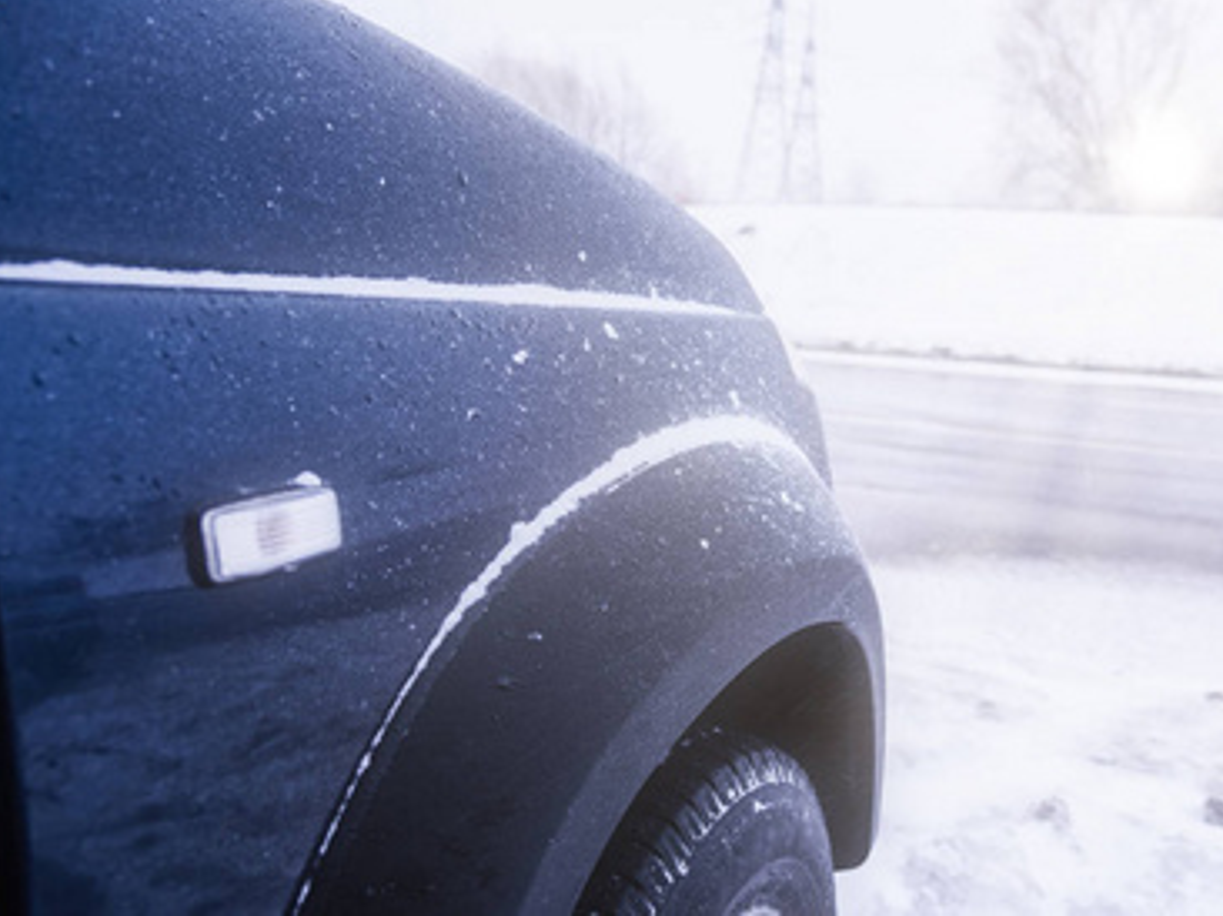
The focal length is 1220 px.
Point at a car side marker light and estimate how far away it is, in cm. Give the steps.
Location: (268, 533)
Edge pixels: (205, 553), (339, 516)
Apparent size = sqrt((339 - 205)**2 + (553 - 516)**2) = 139 px
Real size ~ 7.0 cm
Depth = focal length * real size / apparent size = 1220 * 7.0 / 139 = 61.4 cm
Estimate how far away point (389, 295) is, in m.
0.695
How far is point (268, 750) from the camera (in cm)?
62.5
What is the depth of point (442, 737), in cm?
67.7
